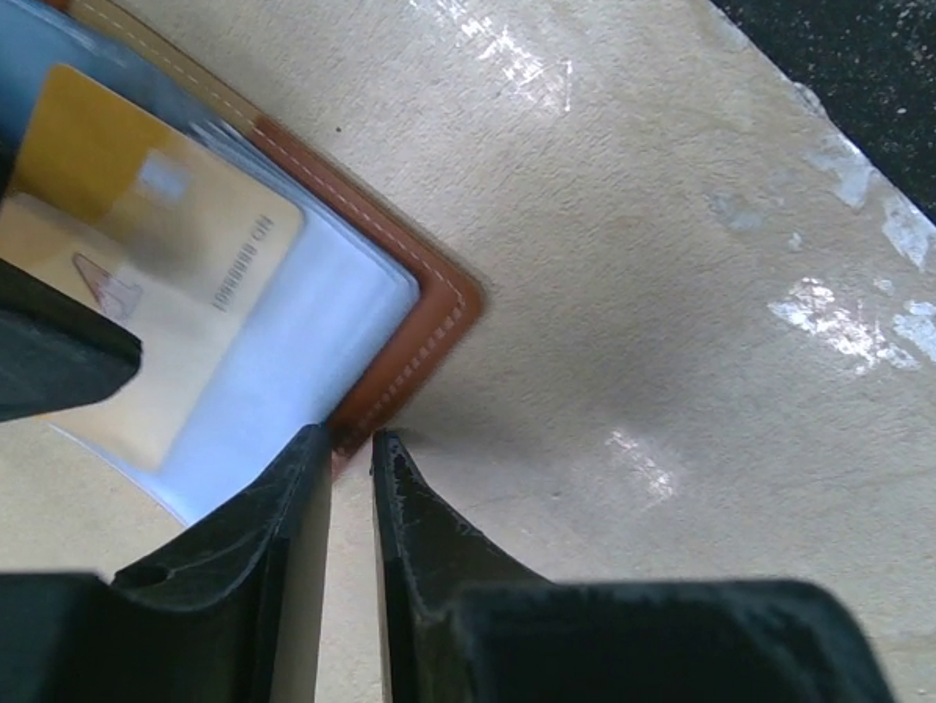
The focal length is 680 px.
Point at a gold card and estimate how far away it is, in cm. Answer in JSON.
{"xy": [138, 224], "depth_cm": 14.2}
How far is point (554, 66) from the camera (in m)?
0.11
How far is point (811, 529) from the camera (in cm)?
13.0
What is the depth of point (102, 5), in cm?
13.4
